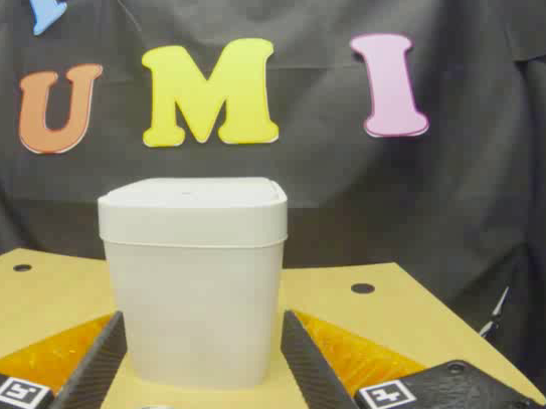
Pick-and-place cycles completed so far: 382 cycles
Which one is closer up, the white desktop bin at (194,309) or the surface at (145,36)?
white desktop bin at (194,309)
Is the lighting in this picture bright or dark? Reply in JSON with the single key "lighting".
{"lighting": "bright"}
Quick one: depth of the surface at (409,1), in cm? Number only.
66.5
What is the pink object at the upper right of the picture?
It is a pink cut-out of the letter I.
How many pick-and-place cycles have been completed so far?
So far, 382 cycles have been completed.
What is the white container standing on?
The white container is standing on a yellowish table top.
